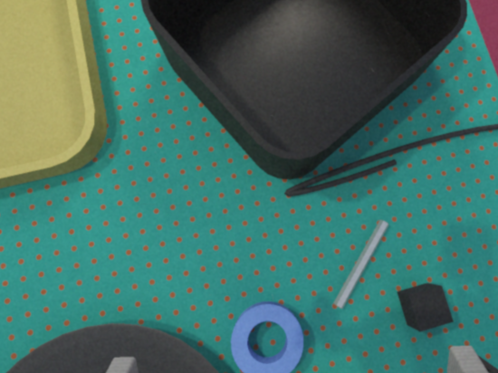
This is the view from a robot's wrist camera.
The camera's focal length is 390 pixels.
Fingers up or down in cam image for the bin at [300, 42]: up
remaining TCP advance to the roll of tape at [280, 359]: 14.9 centimeters
the cube at [425, 306] from gripper fingertips: 22.5 centimeters
